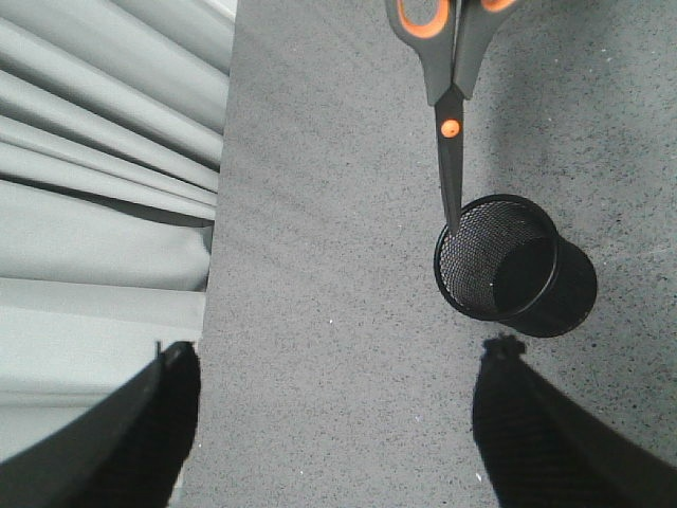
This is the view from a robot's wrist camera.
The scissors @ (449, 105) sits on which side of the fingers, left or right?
Right
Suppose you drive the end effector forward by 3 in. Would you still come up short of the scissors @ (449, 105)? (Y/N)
Y
